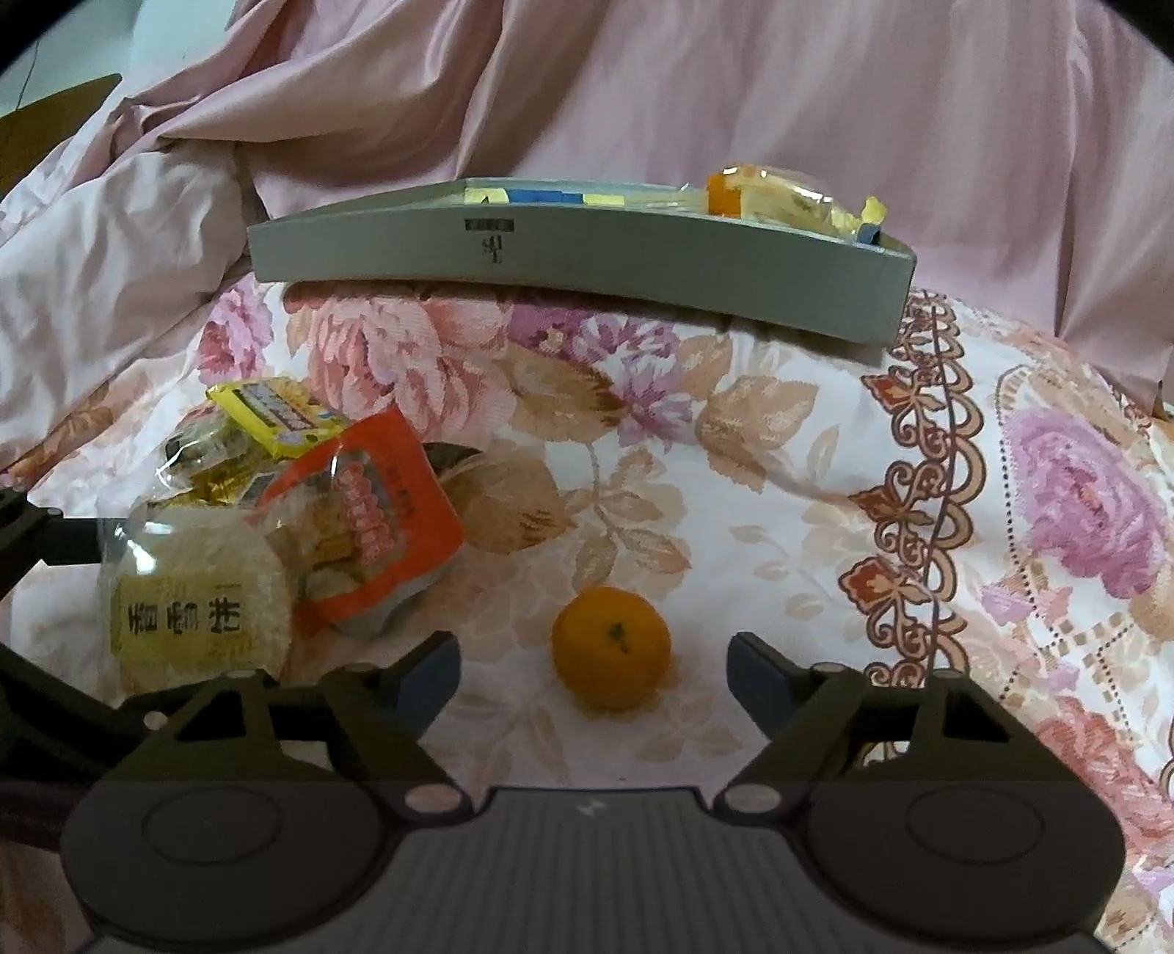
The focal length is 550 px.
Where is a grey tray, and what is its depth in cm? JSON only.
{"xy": [588, 257], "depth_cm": 19.5}
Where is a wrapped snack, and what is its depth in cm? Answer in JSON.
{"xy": [778, 195], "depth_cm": 17.1}
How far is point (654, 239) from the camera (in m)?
0.180
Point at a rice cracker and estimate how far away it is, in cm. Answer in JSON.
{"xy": [199, 599], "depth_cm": 13.4}
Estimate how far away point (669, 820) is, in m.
0.053
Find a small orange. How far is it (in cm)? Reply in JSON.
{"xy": [611, 646], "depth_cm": 15.0}
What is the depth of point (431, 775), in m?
0.060
